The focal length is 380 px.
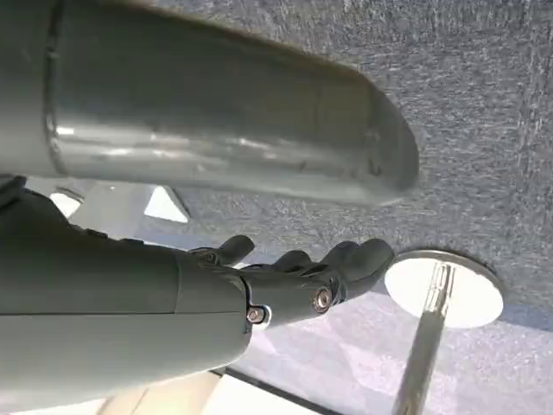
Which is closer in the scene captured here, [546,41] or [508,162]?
[546,41]

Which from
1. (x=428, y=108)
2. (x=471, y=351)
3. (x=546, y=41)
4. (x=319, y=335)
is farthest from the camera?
(x=319, y=335)

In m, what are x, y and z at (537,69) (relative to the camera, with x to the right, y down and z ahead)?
(0.391, -0.207, 0.544)

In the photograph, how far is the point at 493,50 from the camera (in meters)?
0.55

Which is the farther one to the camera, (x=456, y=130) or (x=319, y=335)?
(x=319, y=335)

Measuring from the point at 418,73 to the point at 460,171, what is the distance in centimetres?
22.3

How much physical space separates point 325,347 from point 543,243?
1122 millimetres

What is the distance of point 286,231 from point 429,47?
680mm

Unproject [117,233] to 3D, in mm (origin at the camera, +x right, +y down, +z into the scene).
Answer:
(-505, 81, 1201)

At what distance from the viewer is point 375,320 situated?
4.279 ft

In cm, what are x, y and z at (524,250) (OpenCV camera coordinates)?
(54.3, 9.4, 79.2)

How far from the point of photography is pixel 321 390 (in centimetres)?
221.1

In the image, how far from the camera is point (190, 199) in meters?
1.25

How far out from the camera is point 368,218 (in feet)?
3.09

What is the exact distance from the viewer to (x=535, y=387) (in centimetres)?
116.3

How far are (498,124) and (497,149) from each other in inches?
2.07

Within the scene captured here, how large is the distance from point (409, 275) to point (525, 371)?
0.56m

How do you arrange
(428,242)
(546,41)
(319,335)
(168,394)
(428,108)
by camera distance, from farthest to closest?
(168,394)
(319,335)
(428,242)
(428,108)
(546,41)

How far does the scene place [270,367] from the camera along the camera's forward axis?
227.6 centimetres

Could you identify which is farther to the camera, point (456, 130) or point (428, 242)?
point (428, 242)

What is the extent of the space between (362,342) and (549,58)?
1.23 metres

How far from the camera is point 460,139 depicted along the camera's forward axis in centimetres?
67.9

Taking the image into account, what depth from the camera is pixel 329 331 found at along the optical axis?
1.54 m
